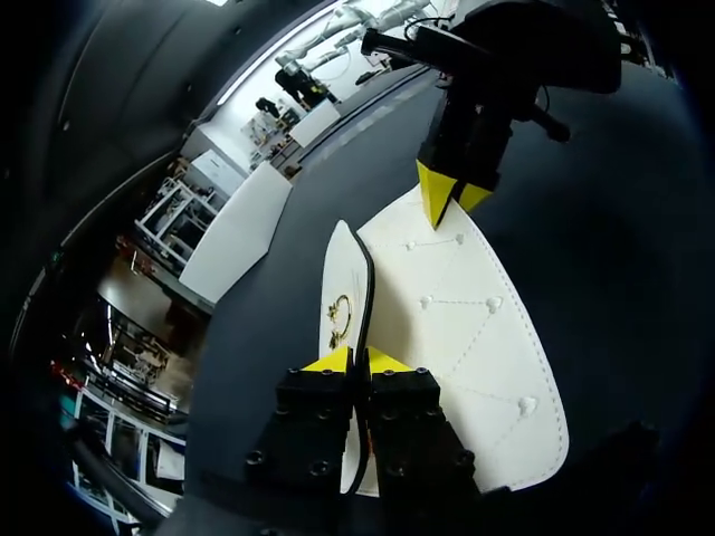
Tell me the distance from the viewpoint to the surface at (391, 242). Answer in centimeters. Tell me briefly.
Maybe 16.2 cm.
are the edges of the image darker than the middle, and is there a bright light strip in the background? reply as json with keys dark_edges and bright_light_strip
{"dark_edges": true, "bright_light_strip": true}
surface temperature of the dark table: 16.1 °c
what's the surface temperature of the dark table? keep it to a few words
16.1 °c
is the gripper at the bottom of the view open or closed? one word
closed
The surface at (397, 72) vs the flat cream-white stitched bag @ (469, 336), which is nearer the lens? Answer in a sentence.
The flat cream-white stitched bag @ (469, 336) sits closer.
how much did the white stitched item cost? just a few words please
can't tell from the photo
